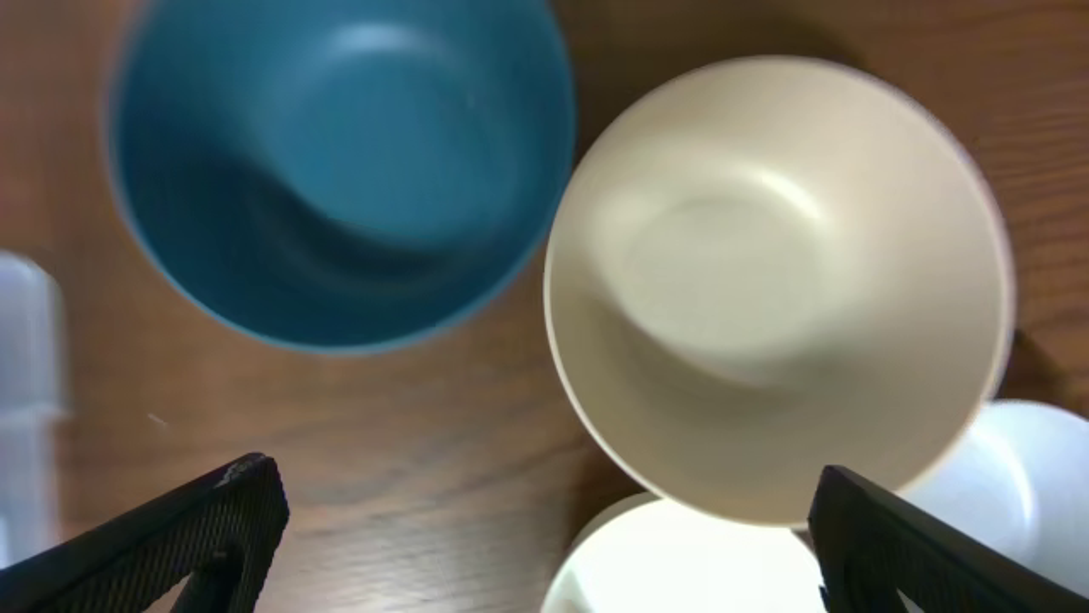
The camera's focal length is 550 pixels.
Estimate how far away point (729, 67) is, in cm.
21.2
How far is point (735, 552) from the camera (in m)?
0.259
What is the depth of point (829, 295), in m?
0.263
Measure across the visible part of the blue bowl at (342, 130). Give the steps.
Real size ≈ 17.1 cm
Edge pixels: (113, 176), (567, 176)
Size in pixels = 567 - 113 = 454 px
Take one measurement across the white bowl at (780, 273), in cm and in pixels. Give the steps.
Real size ≈ 17.3 cm
Edge pixels: (557, 367), (993, 208)
Size in pixels = √((993 - 557)² + (367 - 208)²) = 464 px
